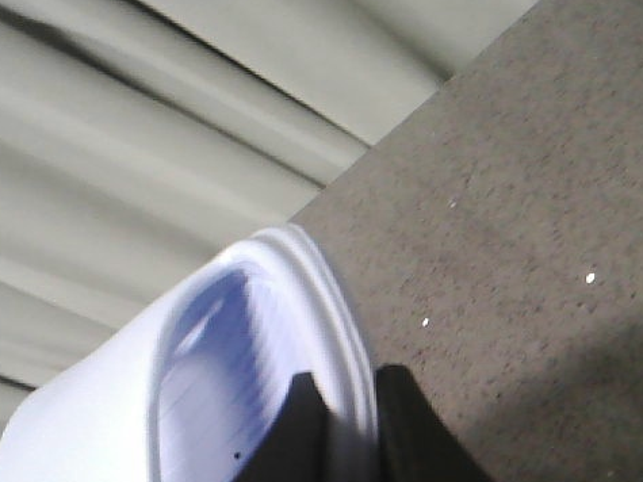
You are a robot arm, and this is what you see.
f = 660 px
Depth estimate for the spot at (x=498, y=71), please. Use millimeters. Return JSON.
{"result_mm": 522}
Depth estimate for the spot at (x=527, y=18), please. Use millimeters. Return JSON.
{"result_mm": 522}
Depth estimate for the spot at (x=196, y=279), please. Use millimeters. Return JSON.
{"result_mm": 156}
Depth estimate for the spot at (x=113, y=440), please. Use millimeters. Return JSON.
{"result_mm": 145}
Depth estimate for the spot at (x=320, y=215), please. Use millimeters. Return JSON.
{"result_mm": 658}
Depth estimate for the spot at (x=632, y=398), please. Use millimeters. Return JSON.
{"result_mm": 318}
